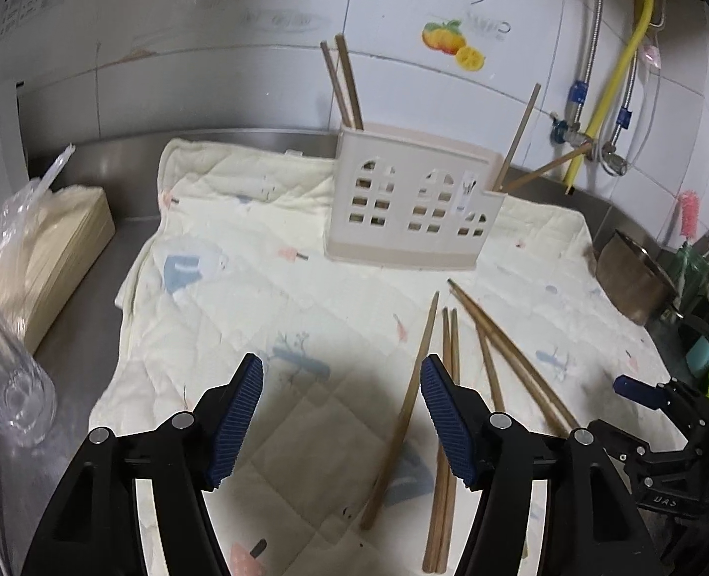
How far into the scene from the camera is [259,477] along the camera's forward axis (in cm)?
15.4

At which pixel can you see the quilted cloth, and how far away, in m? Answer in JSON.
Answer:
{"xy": [249, 284], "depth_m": 0.279}

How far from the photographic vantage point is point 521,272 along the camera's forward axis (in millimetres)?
387

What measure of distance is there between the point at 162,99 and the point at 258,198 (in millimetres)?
194

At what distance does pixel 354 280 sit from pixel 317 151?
16.7cm

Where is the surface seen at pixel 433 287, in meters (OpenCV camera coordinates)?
(0.086, -0.001, 0.327)

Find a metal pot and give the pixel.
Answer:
[638,279]

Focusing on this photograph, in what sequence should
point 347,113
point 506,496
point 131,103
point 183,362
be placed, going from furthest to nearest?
point 131,103, point 347,113, point 183,362, point 506,496

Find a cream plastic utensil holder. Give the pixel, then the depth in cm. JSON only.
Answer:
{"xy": [413, 204], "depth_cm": 29.2}

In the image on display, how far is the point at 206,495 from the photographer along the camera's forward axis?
135 mm

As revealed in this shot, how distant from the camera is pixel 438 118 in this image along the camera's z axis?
0.368 m

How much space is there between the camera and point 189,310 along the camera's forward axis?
0.779 feet

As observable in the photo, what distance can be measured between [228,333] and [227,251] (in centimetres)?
10.8

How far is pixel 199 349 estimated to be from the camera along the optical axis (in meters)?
0.213

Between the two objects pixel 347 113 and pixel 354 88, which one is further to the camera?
pixel 347 113

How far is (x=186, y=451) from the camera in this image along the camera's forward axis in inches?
2.37

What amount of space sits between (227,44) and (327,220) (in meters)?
0.255

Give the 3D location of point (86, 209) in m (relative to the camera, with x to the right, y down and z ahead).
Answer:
(-0.312, -0.090, 0.247)

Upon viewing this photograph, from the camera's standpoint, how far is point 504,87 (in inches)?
13.36
